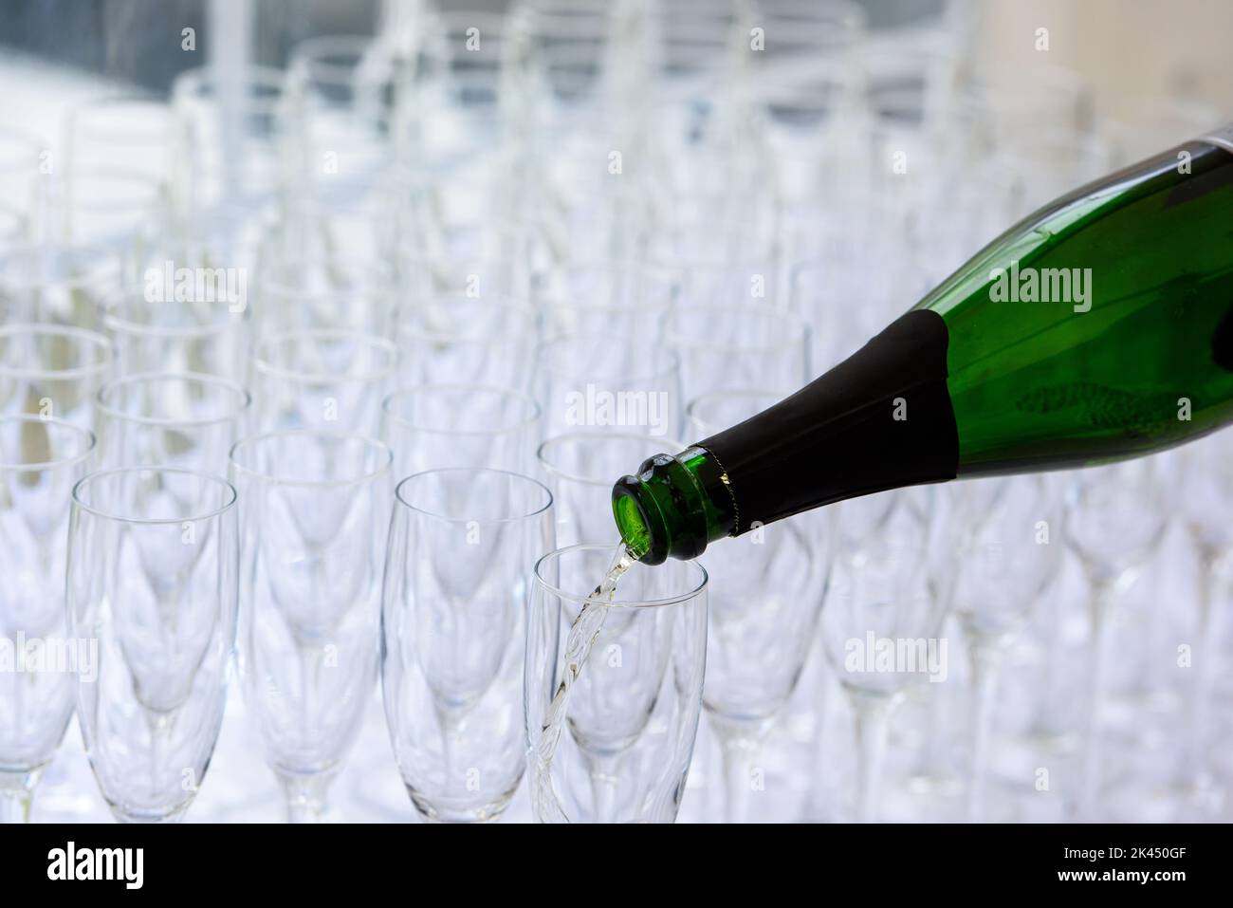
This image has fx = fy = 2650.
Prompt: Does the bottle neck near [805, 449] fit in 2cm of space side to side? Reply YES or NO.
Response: NO

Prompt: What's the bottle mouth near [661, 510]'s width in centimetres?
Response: Probably around 2.9cm.

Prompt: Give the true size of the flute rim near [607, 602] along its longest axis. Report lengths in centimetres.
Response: I'd say 4.9cm.

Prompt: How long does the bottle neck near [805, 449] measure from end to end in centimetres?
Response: Estimated 11.0cm.

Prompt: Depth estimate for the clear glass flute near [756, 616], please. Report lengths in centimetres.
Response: The depth is 83.9cm.

